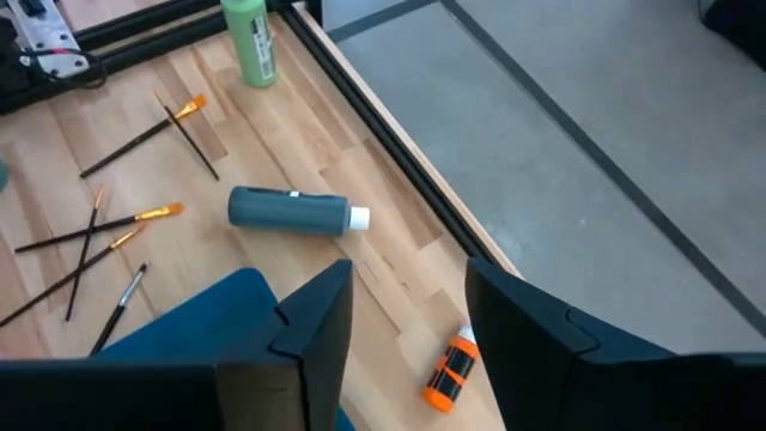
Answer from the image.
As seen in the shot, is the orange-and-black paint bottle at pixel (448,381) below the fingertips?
yes
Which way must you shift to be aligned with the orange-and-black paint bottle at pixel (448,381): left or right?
right
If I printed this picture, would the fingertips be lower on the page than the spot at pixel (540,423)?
no
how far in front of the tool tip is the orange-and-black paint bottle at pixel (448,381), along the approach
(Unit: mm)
225
